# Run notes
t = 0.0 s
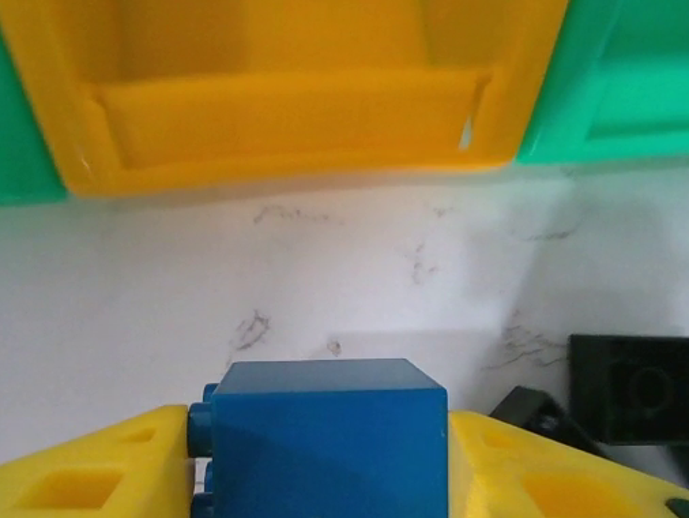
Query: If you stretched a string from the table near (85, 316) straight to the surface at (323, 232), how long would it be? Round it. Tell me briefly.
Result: Approximately 8 centimeters.
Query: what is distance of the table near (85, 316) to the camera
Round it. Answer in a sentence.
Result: The table near (85, 316) sits about 16 centimeters away.
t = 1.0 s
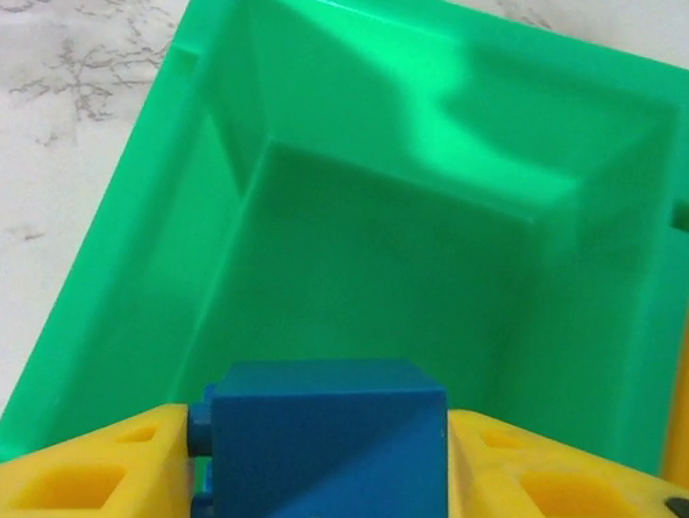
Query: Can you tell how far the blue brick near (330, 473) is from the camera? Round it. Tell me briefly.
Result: 9 centimeters from the camera.
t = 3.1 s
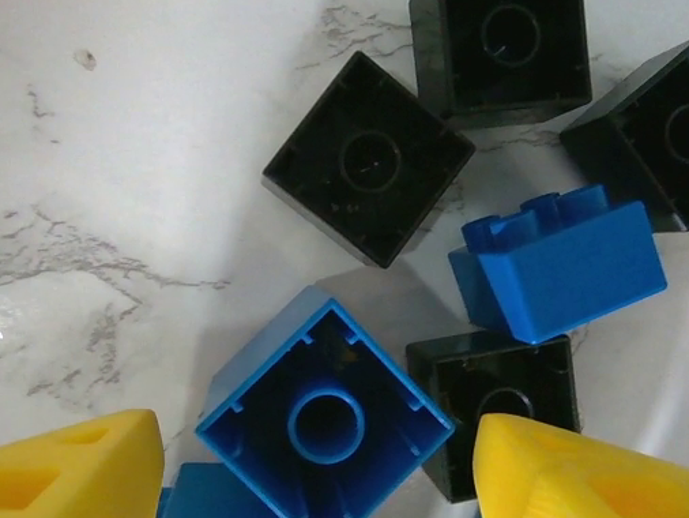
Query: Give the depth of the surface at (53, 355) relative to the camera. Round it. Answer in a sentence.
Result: I'd estimate 12 centimeters.
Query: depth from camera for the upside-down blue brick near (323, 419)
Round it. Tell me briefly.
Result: About 10 centimeters from the camera.
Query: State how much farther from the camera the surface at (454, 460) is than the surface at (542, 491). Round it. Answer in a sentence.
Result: It's 4 centimeters deeper.
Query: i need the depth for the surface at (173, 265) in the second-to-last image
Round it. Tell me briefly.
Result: Depth: 13 centimeters.
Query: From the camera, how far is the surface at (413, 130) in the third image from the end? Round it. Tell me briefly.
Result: Approximately 14 centimeters.
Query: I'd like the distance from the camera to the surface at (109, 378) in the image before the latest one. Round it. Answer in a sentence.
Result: The surface at (109, 378) in the image before the latest one sits about 11 centimeters away.
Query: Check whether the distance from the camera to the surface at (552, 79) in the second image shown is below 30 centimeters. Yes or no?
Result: Yes.
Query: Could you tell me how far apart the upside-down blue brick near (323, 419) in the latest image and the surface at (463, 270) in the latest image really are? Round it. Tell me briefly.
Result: approx 5 centimeters
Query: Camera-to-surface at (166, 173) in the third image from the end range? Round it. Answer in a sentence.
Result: The camera is 13 centimeters from the surface at (166, 173) in the third image from the end.
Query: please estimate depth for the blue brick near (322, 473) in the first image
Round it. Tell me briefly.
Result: Roughly 9 centimeters.
